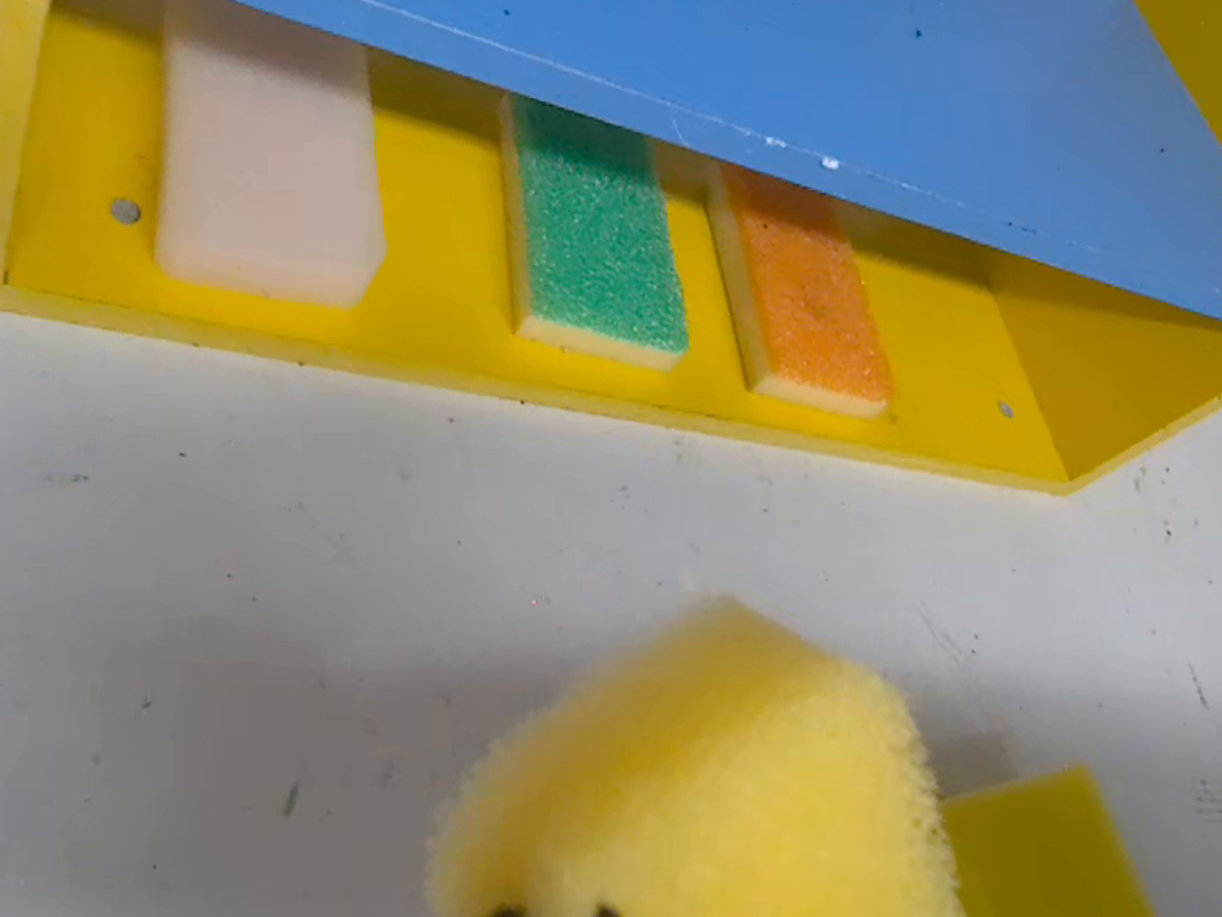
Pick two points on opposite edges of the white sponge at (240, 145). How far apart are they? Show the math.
Physical size ≈ 7.0 cm
Opposite edges: (165, 142), (375, 151)
Size in the image = √((375 − 165)² + (151 − 142)²) = 210 px
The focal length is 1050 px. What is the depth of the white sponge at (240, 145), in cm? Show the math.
Depth = focal length × physical size / size in the image = 1050 × 7.0 / 210 = 35.0 cm
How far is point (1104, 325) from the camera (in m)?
0.530
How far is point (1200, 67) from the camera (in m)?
0.508
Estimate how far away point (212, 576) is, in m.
0.309
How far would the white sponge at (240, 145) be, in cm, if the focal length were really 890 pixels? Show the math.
Depth = focal length × physical size / size in the image = 890 × 7.0 / 210 = 29.7 cm
